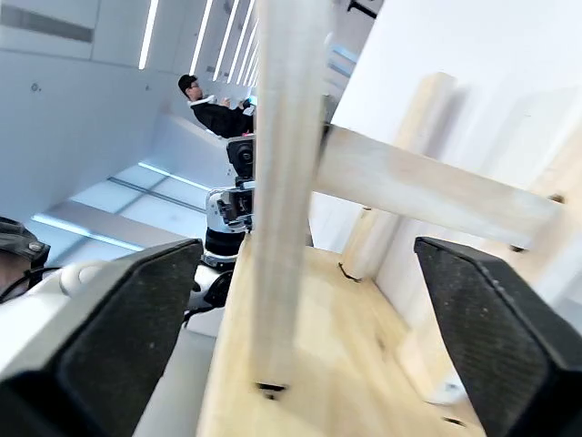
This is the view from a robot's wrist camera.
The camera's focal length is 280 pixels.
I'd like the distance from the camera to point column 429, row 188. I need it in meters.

The depth is 0.13 m.

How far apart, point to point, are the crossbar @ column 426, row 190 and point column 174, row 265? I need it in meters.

Straight line: 0.11 m.

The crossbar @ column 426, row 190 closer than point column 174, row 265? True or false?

False

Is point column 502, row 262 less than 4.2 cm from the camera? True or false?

False

